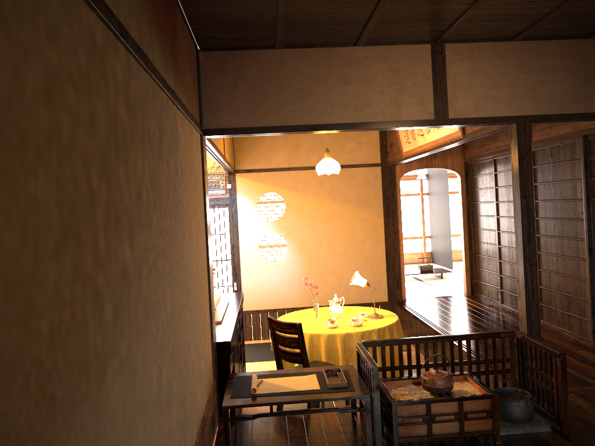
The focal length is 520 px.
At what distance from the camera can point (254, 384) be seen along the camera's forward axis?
3223 mm

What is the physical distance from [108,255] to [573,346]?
16.0 feet

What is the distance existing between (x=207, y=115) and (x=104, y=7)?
224 cm

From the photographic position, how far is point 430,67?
3.71 metres

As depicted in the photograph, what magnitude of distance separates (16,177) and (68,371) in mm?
420

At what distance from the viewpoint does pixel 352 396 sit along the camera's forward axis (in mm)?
3045

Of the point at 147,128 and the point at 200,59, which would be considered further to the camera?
the point at 200,59

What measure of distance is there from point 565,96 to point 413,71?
1.15 m

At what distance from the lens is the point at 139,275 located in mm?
1652

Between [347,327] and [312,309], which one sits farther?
[312,309]

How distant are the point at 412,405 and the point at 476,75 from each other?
91.4 inches

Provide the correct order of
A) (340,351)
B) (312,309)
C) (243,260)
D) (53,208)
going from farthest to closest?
(243,260) > (312,309) > (340,351) > (53,208)

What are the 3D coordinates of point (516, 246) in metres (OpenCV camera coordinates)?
(1.63, 0.29, 3.83)

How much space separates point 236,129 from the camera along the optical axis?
361 cm

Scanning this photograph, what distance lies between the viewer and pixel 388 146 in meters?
7.56

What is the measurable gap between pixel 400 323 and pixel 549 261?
1.78m

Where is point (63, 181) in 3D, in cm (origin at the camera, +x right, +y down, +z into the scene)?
(-48, -5, 106)

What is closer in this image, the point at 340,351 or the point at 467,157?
the point at 340,351

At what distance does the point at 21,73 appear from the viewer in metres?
0.90

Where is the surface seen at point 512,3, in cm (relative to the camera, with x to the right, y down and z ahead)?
(127, -121, 303)

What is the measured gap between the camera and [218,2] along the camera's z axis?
9.16 feet

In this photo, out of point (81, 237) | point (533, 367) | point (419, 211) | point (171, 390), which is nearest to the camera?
point (81, 237)

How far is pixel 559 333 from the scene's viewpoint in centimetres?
540
